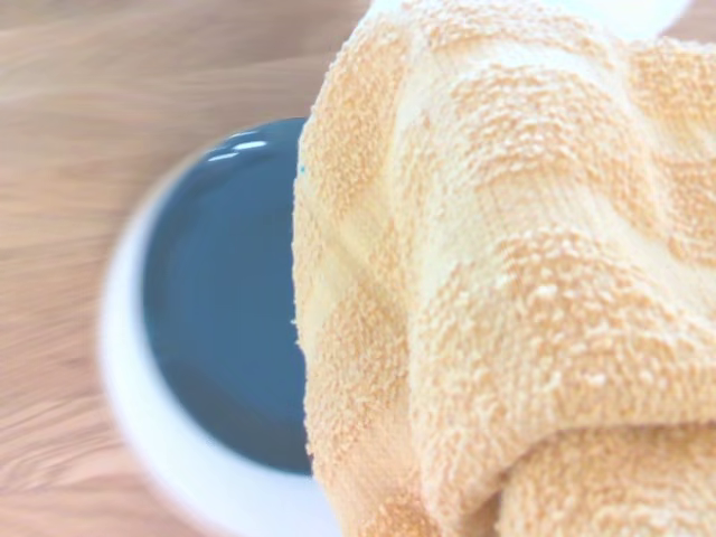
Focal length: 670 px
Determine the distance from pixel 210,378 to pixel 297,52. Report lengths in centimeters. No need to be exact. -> ~22 cm
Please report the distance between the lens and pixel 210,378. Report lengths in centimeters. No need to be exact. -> The depth is 41 cm.
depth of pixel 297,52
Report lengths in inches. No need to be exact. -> Approximately 17 in.
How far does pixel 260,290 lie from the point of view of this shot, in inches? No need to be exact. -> 16 in.
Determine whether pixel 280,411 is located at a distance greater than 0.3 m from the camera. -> Yes.
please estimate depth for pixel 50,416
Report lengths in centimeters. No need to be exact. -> Roughly 41 cm.
